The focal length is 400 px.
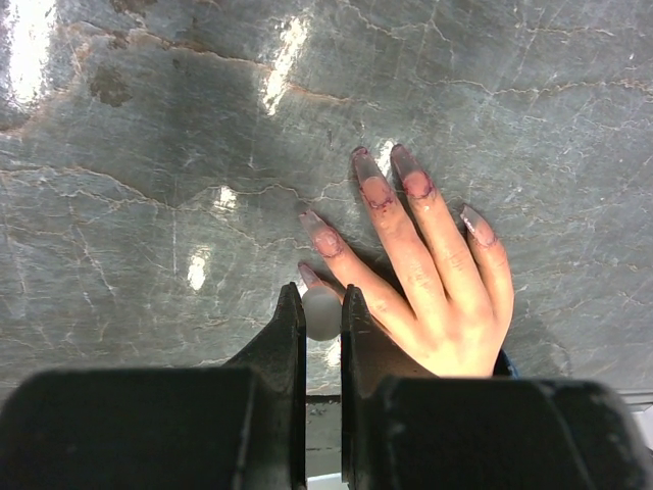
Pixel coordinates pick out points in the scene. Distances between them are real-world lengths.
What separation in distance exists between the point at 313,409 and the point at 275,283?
0.141 m

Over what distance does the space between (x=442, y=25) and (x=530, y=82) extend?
0.171 feet

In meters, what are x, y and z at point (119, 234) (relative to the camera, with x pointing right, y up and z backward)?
(-0.079, 0.005, -0.147)

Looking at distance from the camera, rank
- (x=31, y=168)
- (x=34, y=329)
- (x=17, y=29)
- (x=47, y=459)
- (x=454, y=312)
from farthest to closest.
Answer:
1. (x=454, y=312)
2. (x=34, y=329)
3. (x=31, y=168)
4. (x=17, y=29)
5. (x=47, y=459)

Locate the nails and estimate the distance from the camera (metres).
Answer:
(367, 168), 0.158 metres

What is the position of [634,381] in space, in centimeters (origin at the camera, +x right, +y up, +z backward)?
(41.4, -18.5, -54.3)

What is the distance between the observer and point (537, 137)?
0.185 meters

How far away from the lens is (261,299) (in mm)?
195

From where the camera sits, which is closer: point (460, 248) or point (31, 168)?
point (31, 168)

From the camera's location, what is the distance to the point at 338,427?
31.7 cm

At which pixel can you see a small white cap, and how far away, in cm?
(323,320), 13.6 cm

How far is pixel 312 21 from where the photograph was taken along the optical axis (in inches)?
4.82

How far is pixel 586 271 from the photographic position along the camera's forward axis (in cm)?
28.7

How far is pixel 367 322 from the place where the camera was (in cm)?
11.0

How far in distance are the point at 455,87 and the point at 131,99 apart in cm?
11.5

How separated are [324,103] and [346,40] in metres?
0.021

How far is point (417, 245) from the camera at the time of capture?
17.4 centimetres

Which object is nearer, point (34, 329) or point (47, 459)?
point (47, 459)

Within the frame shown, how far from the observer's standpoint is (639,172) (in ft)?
0.753
